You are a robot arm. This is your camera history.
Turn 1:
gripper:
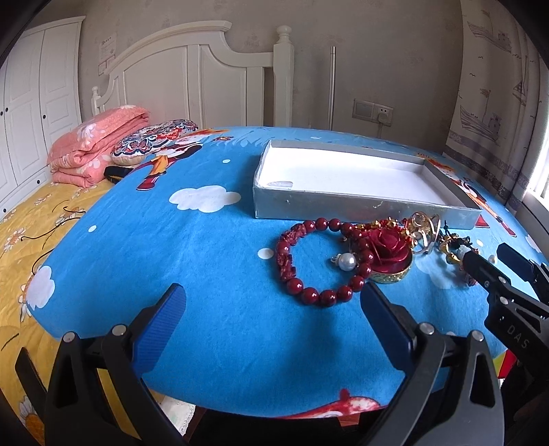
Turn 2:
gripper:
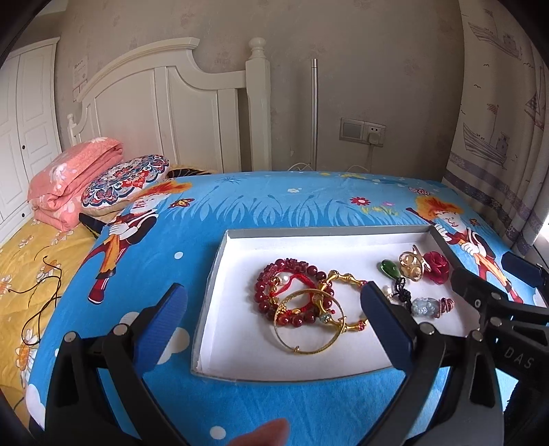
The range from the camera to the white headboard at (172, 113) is 747 millimeters.
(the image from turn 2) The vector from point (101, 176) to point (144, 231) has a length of 558 millimeters.
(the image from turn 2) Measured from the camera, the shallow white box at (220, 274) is 208 millimeters away.
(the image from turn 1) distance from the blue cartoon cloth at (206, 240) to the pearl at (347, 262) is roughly 117 millimeters
